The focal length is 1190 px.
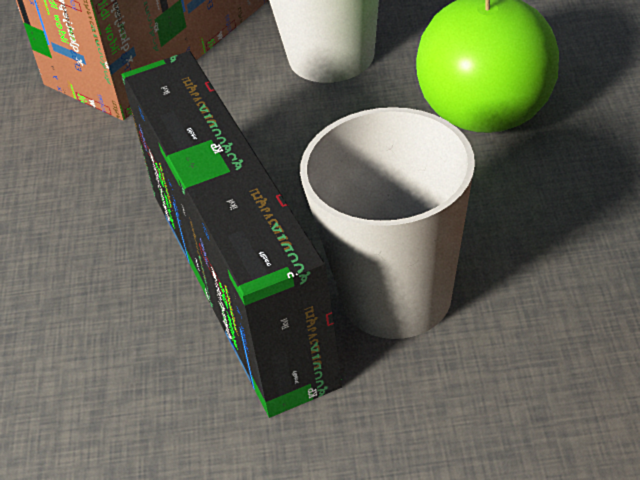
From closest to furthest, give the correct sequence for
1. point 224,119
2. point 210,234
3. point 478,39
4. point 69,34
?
1. point 210,234
2. point 224,119
3. point 478,39
4. point 69,34

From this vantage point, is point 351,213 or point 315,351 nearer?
point 315,351

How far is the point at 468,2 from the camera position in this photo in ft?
2.120

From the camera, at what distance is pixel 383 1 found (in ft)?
2.548

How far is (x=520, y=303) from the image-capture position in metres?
0.587

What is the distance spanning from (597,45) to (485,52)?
0.423 ft

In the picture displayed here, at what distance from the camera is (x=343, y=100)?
0.710m

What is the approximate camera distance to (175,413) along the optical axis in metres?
0.561

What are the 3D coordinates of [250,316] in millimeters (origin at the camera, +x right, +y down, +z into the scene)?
(-29, 32, 502)

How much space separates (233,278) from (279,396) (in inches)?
2.94

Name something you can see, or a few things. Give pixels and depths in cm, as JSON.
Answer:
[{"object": "box", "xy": [236, 234], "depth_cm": 51.6}]

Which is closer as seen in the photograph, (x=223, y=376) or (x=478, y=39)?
(x=223, y=376)

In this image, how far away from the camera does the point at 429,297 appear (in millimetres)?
558

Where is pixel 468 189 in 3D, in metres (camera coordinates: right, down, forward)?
(0.065, -0.022, 0.524)

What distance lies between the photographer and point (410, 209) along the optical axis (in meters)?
0.592

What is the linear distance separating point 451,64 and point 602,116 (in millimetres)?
104

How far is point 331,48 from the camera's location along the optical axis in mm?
700

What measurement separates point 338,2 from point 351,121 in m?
0.140
